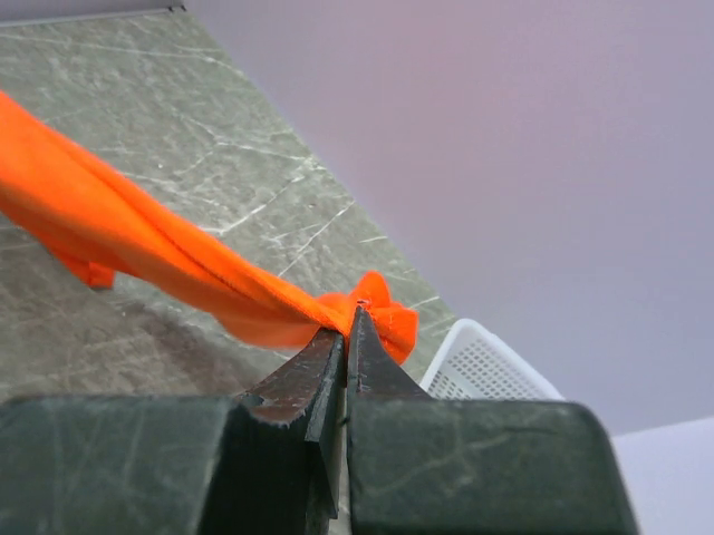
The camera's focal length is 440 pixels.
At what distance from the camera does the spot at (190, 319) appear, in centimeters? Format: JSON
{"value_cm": 59.7}
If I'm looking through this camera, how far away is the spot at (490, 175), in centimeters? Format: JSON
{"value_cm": 65.6}
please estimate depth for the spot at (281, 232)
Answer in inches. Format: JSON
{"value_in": 28.9}
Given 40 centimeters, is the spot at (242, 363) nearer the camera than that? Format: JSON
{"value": false}
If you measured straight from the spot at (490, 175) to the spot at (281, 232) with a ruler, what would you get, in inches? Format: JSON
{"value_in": 13.6}
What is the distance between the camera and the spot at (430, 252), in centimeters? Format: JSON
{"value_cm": 79.6}
